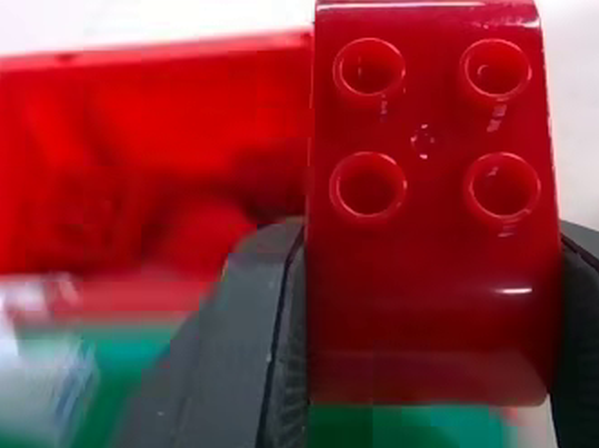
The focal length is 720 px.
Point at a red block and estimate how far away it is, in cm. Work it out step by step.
Position in the image: (431, 230)
Opposite edges: (308, 199), (554, 199)
Size in the image = 554 - 308 = 246 px
Physical size ≈ 3.0 cm
Depth = focal length · physical size / size in the image = 720 · 3.0 / 246 = 8.8 cm
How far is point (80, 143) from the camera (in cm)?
27.0
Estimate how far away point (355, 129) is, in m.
0.09
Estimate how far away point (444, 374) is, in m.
0.09
